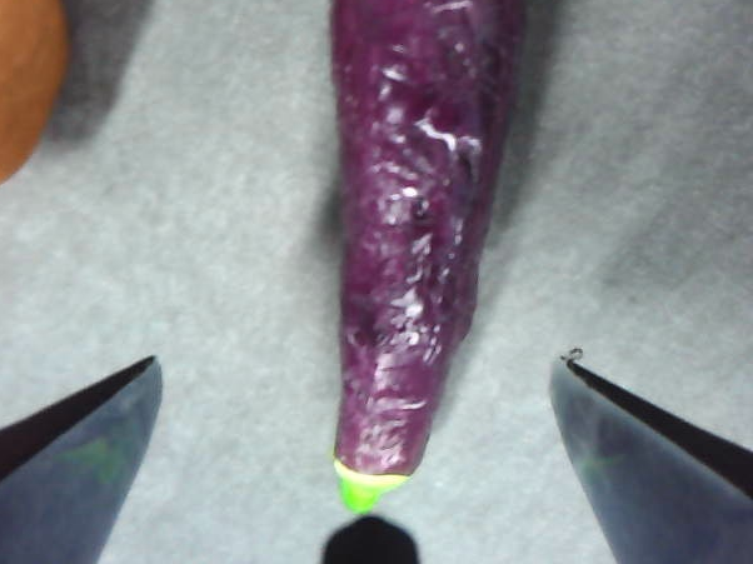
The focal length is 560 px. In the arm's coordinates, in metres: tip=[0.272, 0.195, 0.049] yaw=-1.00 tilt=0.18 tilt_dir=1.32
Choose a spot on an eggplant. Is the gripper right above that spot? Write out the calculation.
Eggplant: at (425, 35)
Going straight down, the gripper lands at: (366, 357)
Gap right in the picture ≈ 0.012 m
Gap up in the picture ≈ 0.076 m
Picture right, in the arm's axes = (cos(yaw), sin(yaw)) = (cos(-1.00), sin(-1.00)) = (0.540, -0.841)
Picture up, in the arm's axes = (-sin(yaw), cos(yaw)) = (0.841, 0.540)
Move = gap right × picture right + gap up × picture up = 0.012 × (0.540, -0.841) + 0.076 × (0.841, 0.540) = (0.070, 0.031) m
New position = tip + move = (0.272, 0.195) + (0.070, 0.031) = (0.342, 0.226) m
Distance to move = √(0.070² + 0.031²) = 0.077 m
Lined up (within 0.02 m)? 0.077 ≥ 0.02, so no
